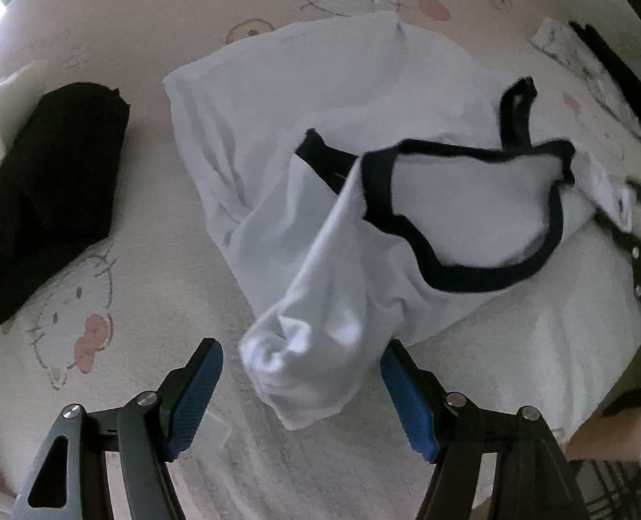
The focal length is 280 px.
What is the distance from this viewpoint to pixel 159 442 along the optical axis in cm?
5.6

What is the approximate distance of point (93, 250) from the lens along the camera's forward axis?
179 millimetres

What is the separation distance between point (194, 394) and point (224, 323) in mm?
68

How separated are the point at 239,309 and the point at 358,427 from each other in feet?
0.294

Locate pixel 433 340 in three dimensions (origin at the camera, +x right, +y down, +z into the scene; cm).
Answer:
(5.9, 4.1, 13.3)

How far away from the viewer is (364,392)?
126 mm

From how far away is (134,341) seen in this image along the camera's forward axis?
0.145 m

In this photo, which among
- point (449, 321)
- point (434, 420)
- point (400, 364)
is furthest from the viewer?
point (449, 321)

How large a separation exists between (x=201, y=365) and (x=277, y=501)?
0.089 m

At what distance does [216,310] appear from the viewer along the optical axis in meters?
0.150

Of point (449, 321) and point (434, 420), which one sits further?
point (449, 321)

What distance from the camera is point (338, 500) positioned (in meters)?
0.101

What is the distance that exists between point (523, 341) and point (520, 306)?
0.021 meters

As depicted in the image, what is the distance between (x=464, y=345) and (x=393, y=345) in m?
0.052

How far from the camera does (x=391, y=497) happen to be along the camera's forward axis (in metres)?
0.098

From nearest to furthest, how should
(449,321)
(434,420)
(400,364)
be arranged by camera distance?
(434,420) → (400,364) → (449,321)

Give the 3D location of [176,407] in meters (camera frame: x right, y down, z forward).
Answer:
(-0.042, 0.044, 0.067)

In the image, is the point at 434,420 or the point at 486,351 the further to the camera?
the point at 486,351

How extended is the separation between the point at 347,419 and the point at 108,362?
0.517 ft

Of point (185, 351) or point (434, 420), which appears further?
point (185, 351)

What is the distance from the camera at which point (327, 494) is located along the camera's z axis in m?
0.103

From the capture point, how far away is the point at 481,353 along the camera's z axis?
0.126 meters

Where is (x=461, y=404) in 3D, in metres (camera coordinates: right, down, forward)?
(0.045, 0.044, 0.071)
